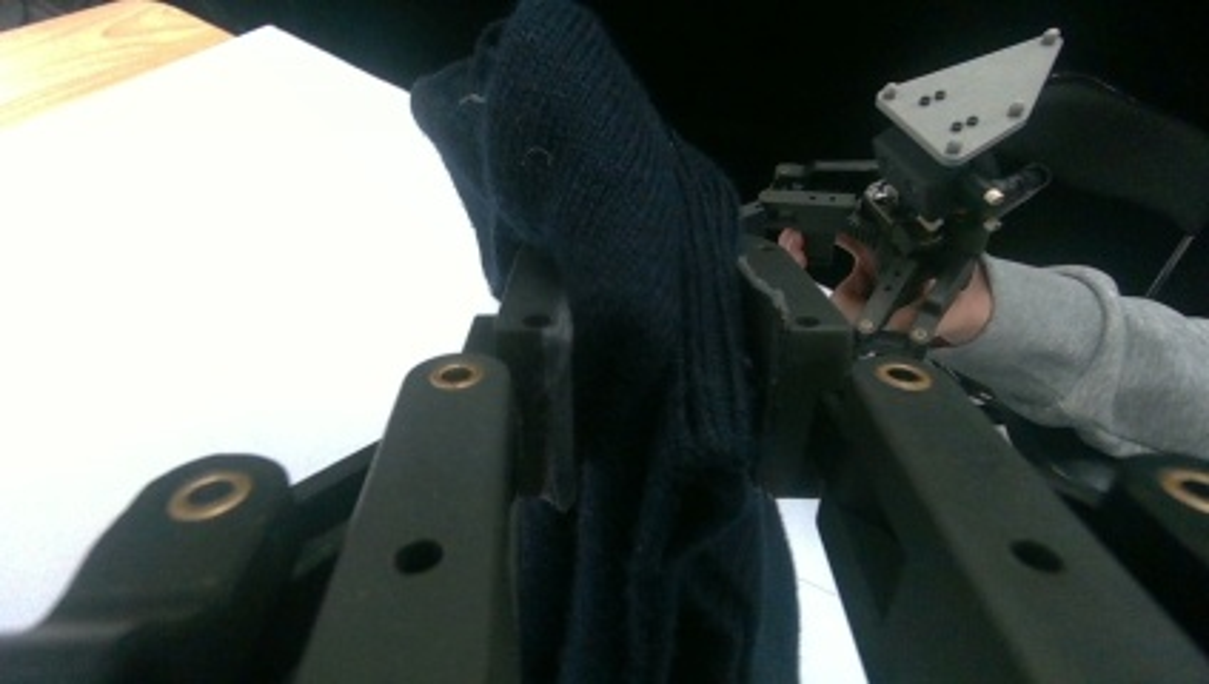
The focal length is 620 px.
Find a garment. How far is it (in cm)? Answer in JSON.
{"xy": [1090, 357], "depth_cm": 32.1}
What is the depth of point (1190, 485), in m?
0.06
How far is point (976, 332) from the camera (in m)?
0.31
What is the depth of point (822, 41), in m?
1.01
